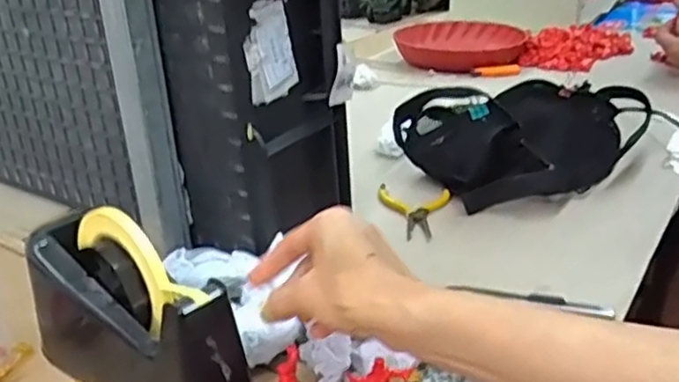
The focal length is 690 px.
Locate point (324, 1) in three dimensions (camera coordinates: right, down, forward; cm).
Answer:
(-1.3, -16.5, 59.6)

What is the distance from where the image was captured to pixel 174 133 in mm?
607

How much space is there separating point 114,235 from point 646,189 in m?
0.621

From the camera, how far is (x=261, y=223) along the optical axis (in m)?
0.595

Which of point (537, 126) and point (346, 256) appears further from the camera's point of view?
point (537, 126)

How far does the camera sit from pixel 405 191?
0.807 m

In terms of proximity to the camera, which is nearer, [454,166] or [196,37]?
[196,37]

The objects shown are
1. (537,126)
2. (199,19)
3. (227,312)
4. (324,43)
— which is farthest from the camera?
(537,126)

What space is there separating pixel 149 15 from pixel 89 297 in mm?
234

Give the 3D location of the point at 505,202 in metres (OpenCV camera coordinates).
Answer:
(0.178, 0.013, 0.736)

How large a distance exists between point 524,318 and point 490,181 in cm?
44.4

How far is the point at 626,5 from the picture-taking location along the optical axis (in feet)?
6.373

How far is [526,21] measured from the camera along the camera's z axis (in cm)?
163.9

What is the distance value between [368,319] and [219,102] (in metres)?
0.273

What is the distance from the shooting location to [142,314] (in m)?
0.472

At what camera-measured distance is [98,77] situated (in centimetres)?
65.5

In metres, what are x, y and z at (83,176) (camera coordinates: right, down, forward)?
(-0.274, -0.016, 0.736)

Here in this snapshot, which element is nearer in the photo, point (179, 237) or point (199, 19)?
point (199, 19)

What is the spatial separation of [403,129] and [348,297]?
495mm

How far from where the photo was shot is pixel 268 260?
1.474 ft

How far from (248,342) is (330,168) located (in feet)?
0.725

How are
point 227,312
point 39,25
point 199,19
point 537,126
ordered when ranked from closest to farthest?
point 227,312, point 199,19, point 39,25, point 537,126

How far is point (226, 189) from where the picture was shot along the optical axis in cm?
60.2
